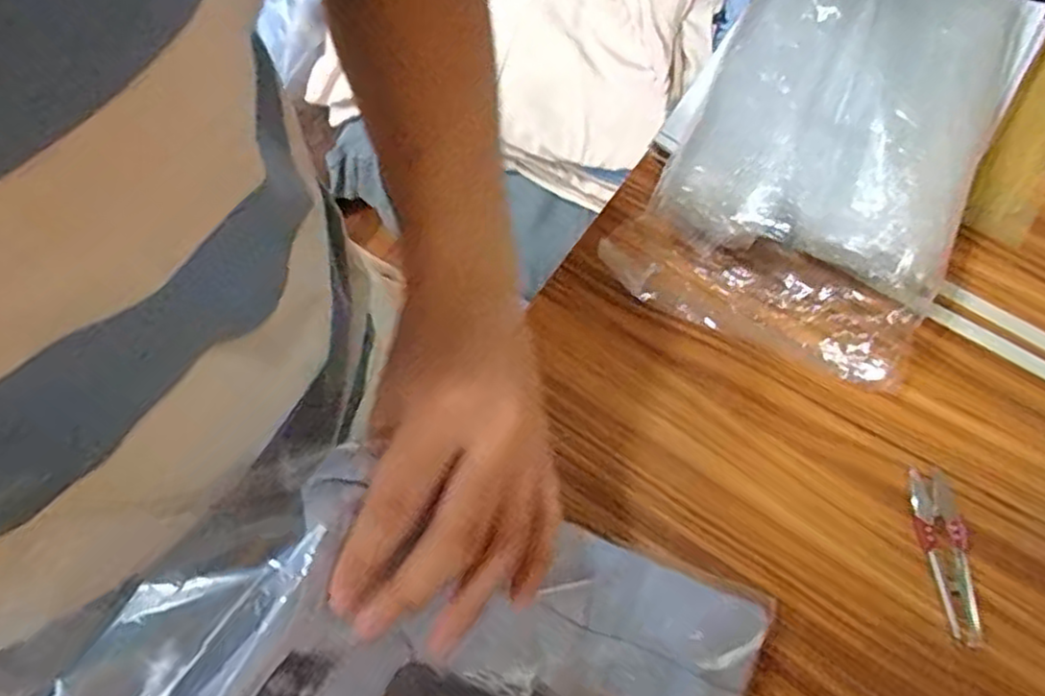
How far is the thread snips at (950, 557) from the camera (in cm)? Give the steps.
Edge pixels: (912, 468), (975, 647)
Actual size ~ 11.3 cm
Apparent size = sqrt((975 - 912)**2 + (647 - 468)**2) = 190 px
Focal length ~ 730 px
Distance from the camera = focal length * actual size / apparent size = 730 * 11.3 / 190 = 43.4 cm
